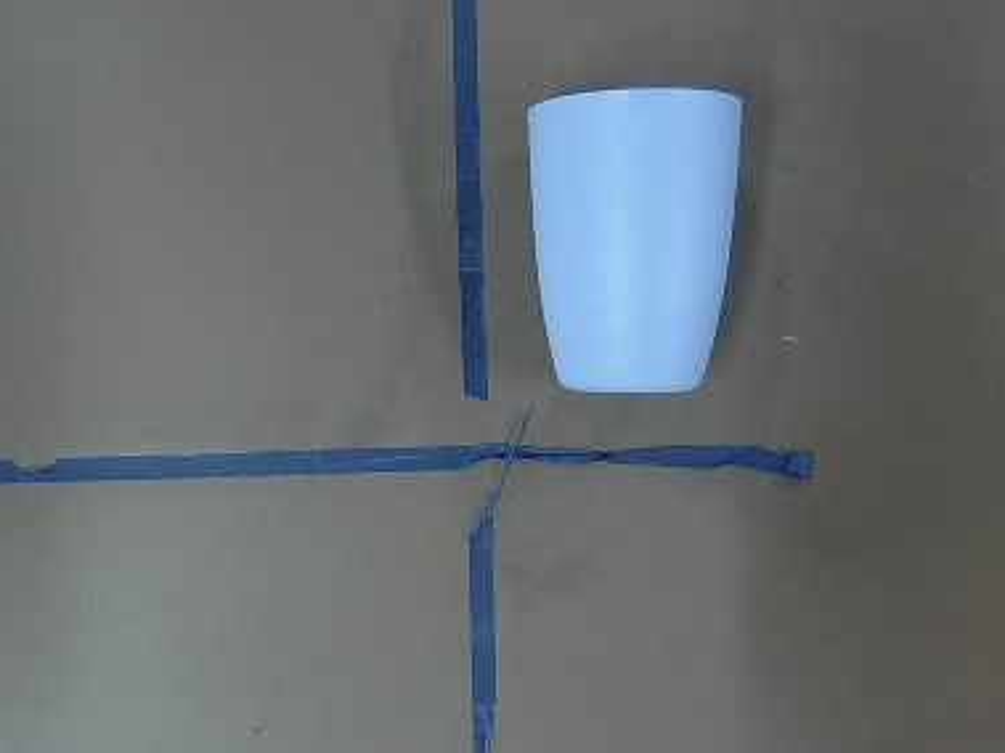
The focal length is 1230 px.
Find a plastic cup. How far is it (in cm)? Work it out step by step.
Location: (635, 165)
Edge pixels: (635, 88), (635, 391)
Size in pixels = 391 - 88 = 303 px
Actual size ~ 10.7 cm
Distance from the camera = focal length * actual size / size in pixels = 1230 * 10.7 / 303 = 43.4 cm
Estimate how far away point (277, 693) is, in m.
0.51
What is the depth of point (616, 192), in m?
0.44
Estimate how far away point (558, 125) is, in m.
0.45
